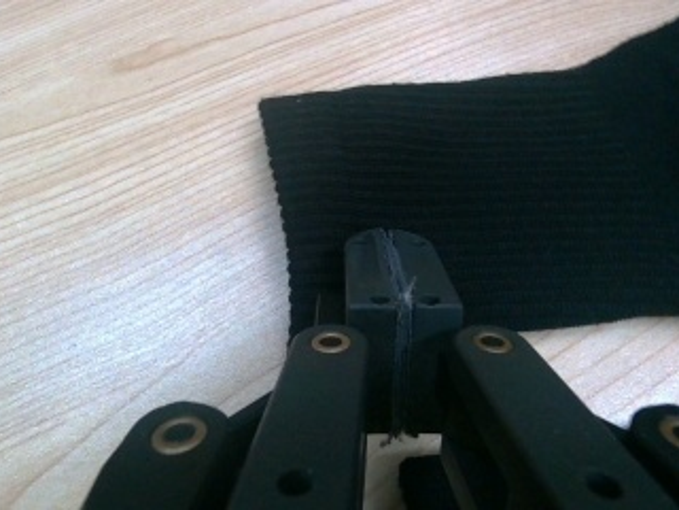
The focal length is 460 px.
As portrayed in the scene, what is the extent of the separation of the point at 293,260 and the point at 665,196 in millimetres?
85

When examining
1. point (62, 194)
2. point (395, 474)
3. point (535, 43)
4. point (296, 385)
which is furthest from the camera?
point (535, 43)

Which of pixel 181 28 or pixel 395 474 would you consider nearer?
pixel 395 474

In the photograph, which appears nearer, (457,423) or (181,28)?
(457,423)

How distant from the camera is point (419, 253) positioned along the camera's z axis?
88 mm

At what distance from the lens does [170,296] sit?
0.372ft

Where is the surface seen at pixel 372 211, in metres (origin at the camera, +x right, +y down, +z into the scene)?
(0.007, -0.009, 0.100)

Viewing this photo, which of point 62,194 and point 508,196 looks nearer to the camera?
point 508,196

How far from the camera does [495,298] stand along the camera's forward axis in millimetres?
94

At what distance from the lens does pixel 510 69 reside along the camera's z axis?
0.140 metres

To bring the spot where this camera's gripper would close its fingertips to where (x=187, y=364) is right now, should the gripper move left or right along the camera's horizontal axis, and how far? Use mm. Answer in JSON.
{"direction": "left", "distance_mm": 46}

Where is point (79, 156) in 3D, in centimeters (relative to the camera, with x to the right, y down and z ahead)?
(-7.3, -2.8, 12.8)

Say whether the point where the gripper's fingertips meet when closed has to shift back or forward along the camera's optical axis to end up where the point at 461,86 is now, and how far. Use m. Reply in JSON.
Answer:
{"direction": "forward", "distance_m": 0.018}

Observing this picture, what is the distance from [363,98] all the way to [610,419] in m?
0.097

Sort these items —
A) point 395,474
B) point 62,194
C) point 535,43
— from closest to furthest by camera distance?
point 395,474 → point 62,194 → point 535,43

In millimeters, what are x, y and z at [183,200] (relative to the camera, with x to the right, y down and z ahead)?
(-42, -15, 123)

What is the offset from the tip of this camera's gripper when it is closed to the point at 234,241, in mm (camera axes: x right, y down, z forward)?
(-38, -10, 6)

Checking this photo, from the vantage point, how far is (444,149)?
0.347 feet

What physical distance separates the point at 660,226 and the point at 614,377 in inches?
1.42

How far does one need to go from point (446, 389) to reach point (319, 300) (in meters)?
0.033

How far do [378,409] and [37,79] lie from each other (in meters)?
0.141

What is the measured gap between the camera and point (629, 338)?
4.33 inches

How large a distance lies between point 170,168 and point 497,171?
0.086 meters

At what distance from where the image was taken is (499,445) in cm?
5.5

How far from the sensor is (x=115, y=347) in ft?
0.357

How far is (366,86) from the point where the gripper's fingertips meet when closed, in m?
0.060

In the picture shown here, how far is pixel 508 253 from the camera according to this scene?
0.316ft
